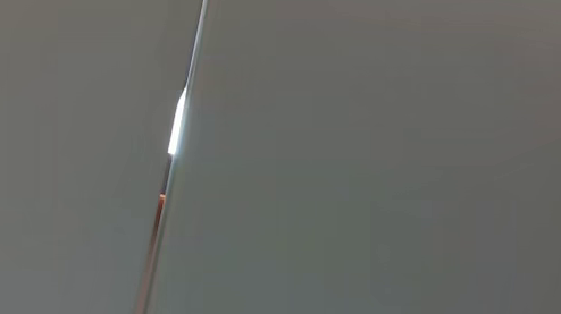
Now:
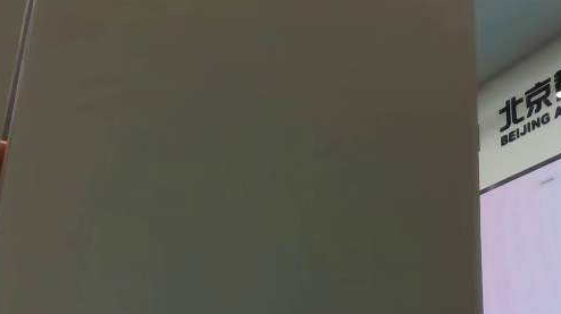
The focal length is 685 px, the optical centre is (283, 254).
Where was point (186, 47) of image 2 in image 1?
[347, 93]
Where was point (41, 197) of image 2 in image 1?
[198, 255]
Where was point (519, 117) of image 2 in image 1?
out of view
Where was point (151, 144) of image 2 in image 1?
[310, 197]
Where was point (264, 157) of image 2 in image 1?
[428, 210]
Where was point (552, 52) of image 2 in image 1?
out of view
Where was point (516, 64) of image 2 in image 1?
out of view
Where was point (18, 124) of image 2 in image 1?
[178, 177]
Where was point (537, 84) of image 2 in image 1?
out of view
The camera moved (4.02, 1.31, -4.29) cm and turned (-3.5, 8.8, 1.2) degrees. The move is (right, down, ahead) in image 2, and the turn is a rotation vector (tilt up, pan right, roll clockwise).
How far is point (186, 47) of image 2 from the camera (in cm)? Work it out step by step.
Match in image 1: (347, 93)
Lens distortion: small
With the camera's turn undone = (347, 93) rotated by (3.5, -8.8, -1.2) degrees = (238, 48)
Disparity in x = 238 - 186 = 52 px
Pixels from centre = 238 - 283 = -45 px
Depth = (focal length * move right - pixels from centre * move ahead) / disparity = (685 * 4.02 - (-45) * (-4.29)) / 52 = (2753.7 - 193.05) / 52 = 2560.65 / 52 = 49.2 cm
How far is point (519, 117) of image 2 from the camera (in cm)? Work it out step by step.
Match in image 1: out of view, so can't triangulate
Depth by eye ~ 625.9 cm
